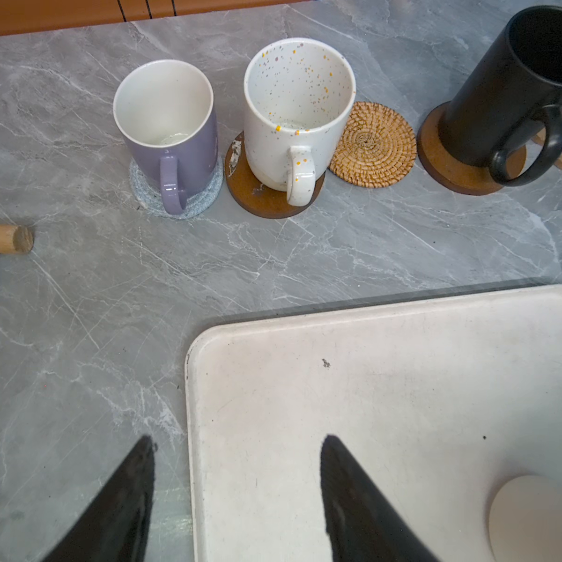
Figure out the distance from the fingertips to the black cup seen at (547, 57).
0.411 m

fingertips to the bare rattan coaster seen at (373, 160), forward component along the gripper's pointing direction only?
0.300 m

From the wrist camera view, is the lavender cup seen at (163, 112) on the gripper's left side? True or false?
true

In gripper-forward terms, how far away is the lavender cup seen at (163, 112) from the tips?
0.295 m

How should I move, left or right, to get my gripper in line with the bare rattan coaster seen at (373, 160)?
right

